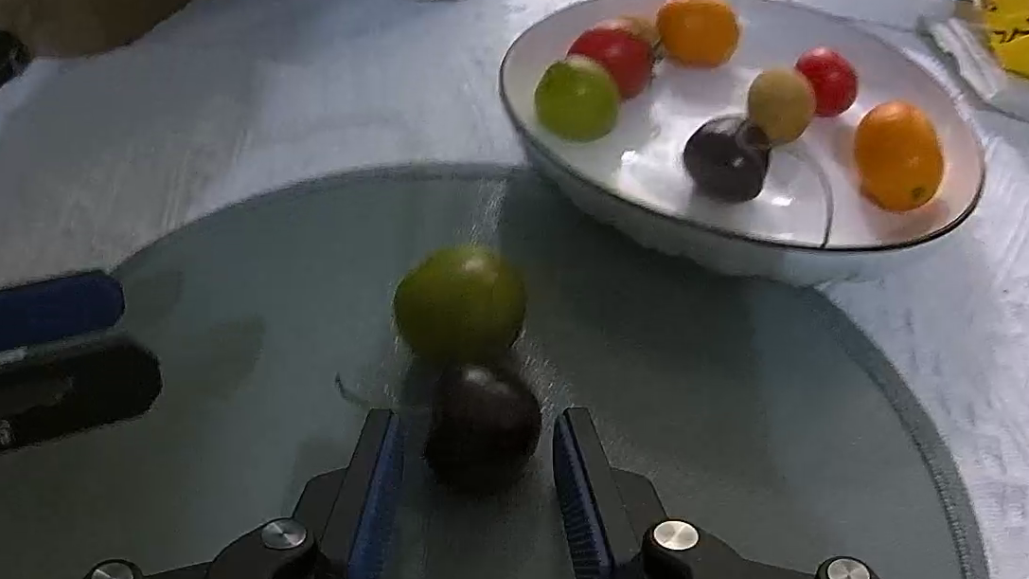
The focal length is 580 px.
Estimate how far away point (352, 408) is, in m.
0.147
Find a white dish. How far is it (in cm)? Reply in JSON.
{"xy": [812, 227], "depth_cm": 15.9}
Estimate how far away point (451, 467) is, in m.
0.118
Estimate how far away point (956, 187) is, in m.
0.137
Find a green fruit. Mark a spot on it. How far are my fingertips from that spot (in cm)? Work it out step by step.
Where the fingertips would meet: at (480, 431), depth: about 12.9 cm
Green fruit: at (460, 308), depth: about 13.4 cm
Ahead = object depth - fingertip depth = 13.4 - 12.9 = 0.5 cm
Right of the fingertips: about -0.5 cm
Down from the fingertips: about -2.8 cm
Distance = sqrt(ahead^2 + right^2 + down^2) = sqrt(0.5^2 + (-0.5)^2 + (-2.8)^2) = 2.9 cm
